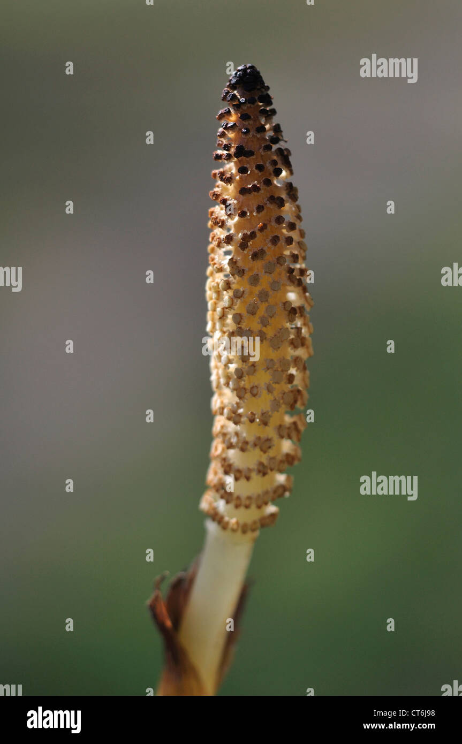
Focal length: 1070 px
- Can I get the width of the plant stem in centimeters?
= 0.3
